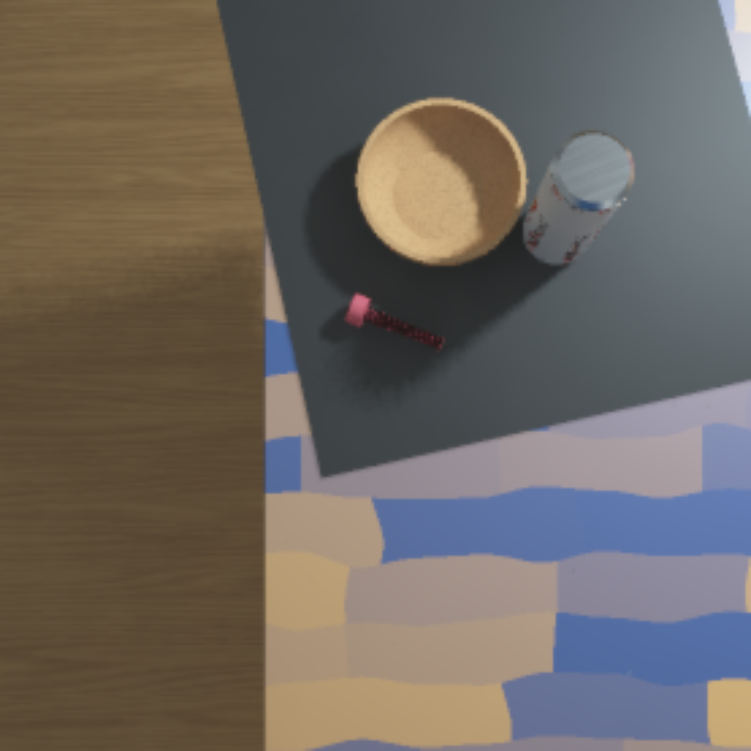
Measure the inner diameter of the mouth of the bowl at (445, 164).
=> Approximately 11.8cm
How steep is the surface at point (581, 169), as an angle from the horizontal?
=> Approximately 0°
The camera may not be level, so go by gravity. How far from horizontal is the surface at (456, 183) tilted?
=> Approximately 0°
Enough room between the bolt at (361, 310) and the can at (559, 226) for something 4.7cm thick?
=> Yep
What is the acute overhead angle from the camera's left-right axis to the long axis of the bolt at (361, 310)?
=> Approximately 22°
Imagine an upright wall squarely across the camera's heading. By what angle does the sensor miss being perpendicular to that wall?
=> Approximately 9°
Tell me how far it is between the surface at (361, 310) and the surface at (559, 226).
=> Approximately 15.8cm
